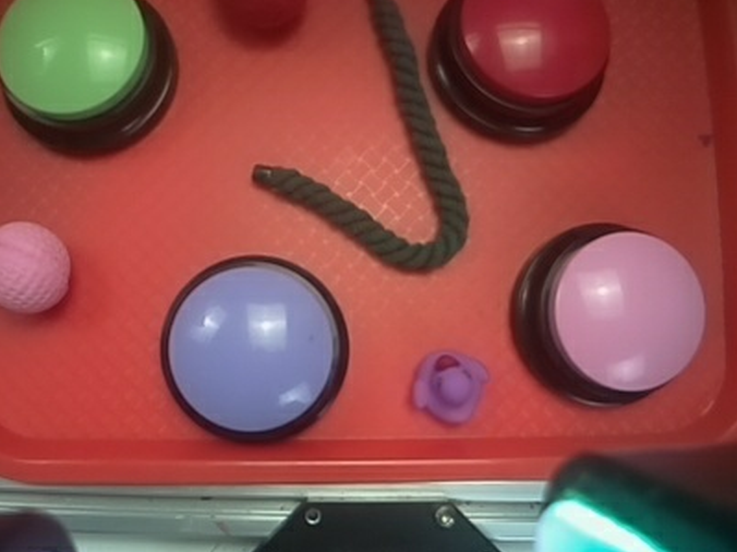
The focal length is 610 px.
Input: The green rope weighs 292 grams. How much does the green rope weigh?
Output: The green rope weighs 292 grams.
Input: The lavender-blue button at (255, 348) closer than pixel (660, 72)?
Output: Yes.
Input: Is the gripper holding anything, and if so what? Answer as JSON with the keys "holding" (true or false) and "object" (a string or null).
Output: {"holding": false, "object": null}
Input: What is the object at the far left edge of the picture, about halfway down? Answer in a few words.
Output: A pink textured ball
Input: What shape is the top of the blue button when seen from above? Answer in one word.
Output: Round
